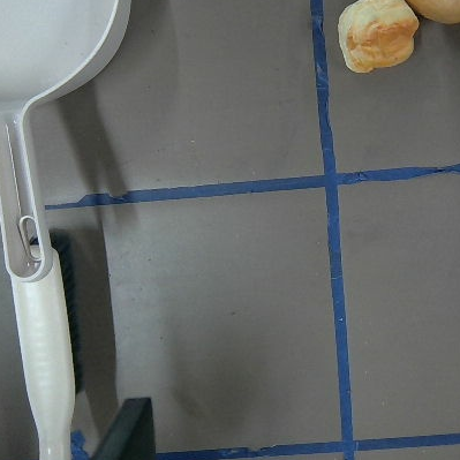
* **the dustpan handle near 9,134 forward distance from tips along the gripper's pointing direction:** 24.5cm
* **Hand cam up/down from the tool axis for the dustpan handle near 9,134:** up
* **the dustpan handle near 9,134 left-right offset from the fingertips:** 20.6cm left
